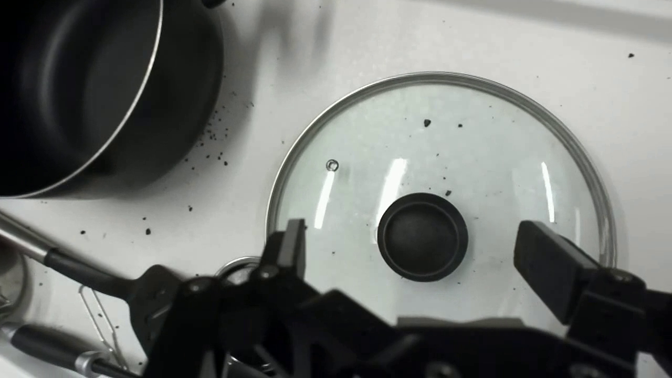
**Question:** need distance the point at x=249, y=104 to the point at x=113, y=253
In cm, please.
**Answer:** 19.5 cm

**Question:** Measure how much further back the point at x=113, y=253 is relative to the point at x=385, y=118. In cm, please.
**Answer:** 6.2 cm

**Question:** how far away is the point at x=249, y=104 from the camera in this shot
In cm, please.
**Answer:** 34.1 cm

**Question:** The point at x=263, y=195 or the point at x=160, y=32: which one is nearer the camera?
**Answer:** the point at x=160, y=32

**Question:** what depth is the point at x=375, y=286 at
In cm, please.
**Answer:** 30.0 cm

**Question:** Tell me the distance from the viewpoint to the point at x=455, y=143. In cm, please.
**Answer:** 29.1 cm

